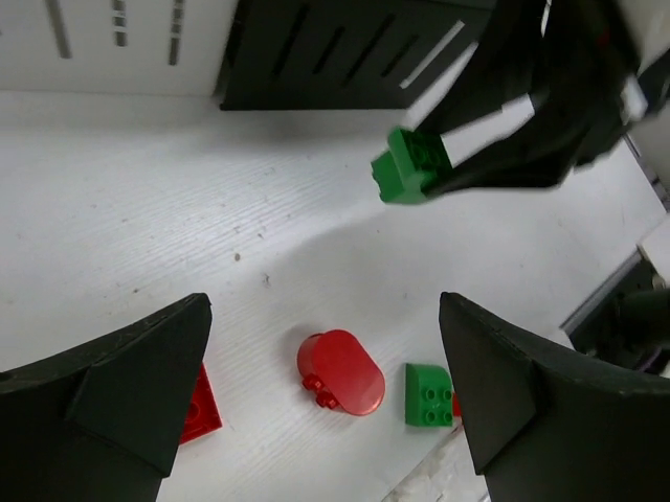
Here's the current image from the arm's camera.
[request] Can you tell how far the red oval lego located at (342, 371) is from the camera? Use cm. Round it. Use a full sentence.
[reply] The red oval lego located at (342, 371) has a depth from the camera of 28 centimetres.
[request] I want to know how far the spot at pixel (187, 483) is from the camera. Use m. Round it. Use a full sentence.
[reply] Along the camera's viewing axis, the spot at pixel (187, 483) is 0.25 metres out.
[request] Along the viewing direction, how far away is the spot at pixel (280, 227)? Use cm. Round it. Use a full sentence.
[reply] The spot at pixel (280, 227) sits 32 centimetres from the camera.
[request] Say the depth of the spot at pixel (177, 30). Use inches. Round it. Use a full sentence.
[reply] The depth of the spot at pixel (177, 30) is 10 inches.
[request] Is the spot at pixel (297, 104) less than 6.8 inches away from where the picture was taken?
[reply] nope
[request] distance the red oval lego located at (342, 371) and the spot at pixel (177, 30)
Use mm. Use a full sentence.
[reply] The distance from the red oval lego located at (342, 371) to the spot at pixel (177, 30) is 240 millimetres.
